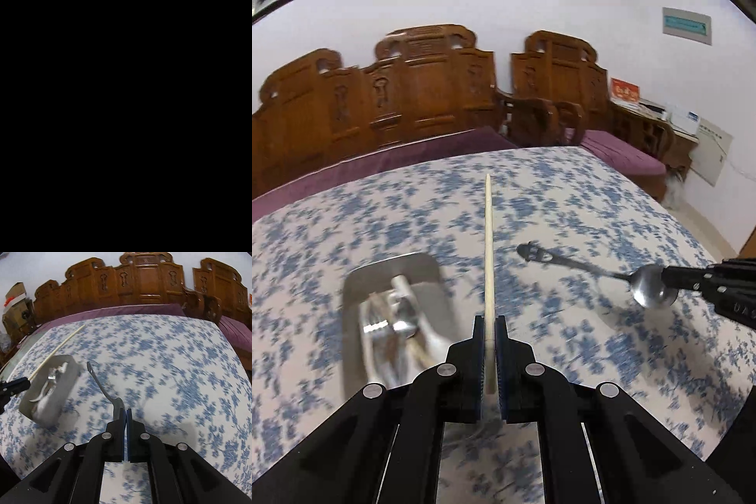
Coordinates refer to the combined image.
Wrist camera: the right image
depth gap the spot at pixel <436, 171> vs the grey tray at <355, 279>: 29.5cm
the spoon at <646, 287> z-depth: 19.7cm
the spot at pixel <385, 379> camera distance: 20.6cm
